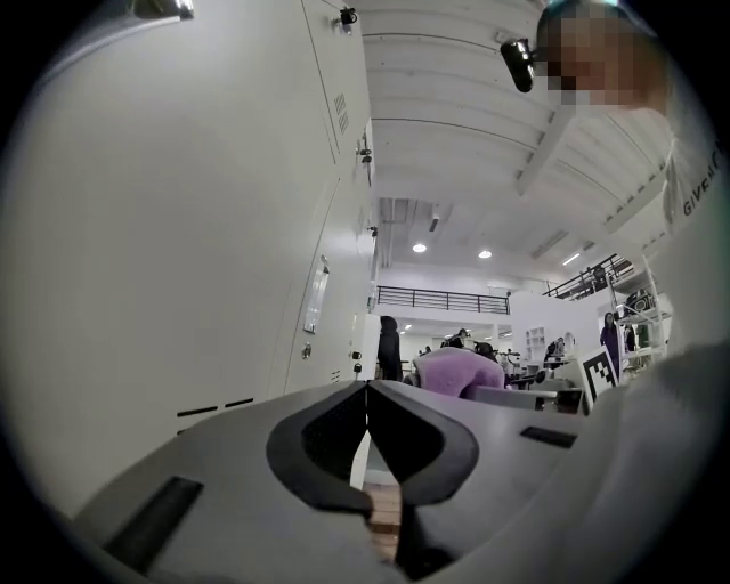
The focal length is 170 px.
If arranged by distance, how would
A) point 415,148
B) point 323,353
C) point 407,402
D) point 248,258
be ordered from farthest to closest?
point 415,148 > point 323,353 > point 248,258 > point 407,402

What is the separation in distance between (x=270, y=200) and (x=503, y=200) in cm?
239.9

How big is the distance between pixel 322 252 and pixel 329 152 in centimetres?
15.1

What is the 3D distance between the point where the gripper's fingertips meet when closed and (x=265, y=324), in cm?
9.6

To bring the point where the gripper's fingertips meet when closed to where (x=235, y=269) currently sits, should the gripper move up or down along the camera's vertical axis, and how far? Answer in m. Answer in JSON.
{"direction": "up", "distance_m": 0.068}

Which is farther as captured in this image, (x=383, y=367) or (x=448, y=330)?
(x=448, y=330)

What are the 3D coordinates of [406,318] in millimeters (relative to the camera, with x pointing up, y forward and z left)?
(-933, 5834, -1416)

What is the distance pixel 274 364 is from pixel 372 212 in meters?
0.723

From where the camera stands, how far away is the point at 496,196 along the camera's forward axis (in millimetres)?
1538

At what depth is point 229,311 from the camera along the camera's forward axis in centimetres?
9.2

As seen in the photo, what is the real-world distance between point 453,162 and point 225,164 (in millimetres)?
2083

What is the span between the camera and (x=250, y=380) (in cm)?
10.9

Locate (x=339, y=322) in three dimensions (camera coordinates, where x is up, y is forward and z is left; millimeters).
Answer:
(-63, 353, 55)

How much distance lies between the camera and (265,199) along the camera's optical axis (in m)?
0.111

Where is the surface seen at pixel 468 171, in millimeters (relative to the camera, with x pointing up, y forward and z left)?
(1288, 1457, -1093)

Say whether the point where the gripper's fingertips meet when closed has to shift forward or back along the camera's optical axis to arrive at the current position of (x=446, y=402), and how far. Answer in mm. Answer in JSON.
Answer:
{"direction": "back", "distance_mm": 36}

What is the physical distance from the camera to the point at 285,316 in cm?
15.9

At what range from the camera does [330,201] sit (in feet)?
0.791

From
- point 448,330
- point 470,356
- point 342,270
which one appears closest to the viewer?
point 470,356

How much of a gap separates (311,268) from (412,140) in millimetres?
1856

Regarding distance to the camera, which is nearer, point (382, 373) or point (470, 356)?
point (470, 356)

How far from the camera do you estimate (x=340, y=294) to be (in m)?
0.347

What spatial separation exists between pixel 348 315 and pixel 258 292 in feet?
1.059

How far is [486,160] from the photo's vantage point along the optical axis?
1.279 metres

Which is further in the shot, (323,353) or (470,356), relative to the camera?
(323,353)

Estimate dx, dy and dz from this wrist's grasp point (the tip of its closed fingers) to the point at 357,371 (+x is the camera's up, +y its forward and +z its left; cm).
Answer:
(-17.3, 35.3, 3.1)

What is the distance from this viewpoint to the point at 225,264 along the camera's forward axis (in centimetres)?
8.6
